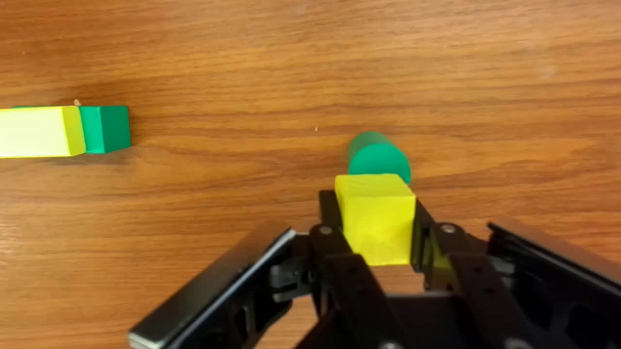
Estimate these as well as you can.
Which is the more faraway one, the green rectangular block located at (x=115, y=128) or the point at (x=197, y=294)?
The green rectangular block located at (x=115, y=128)
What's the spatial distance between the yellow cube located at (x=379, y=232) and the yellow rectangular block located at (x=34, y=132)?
Roughly 20 cm
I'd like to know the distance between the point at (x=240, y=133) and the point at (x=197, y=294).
Roughly 16 cm
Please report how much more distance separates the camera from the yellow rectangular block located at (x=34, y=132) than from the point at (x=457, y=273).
Roughly 11 cm
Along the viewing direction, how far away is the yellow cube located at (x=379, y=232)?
Roughly 15 cm
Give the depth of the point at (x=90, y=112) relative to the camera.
Roughly 22 cm
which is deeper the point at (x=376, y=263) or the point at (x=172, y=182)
The point at (x=172, y=182)
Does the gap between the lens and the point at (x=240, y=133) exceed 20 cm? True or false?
True
